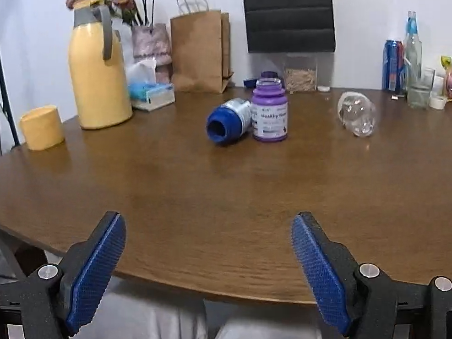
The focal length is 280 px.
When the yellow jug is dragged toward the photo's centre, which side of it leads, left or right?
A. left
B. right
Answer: B
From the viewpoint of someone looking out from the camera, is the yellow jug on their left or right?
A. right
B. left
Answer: B
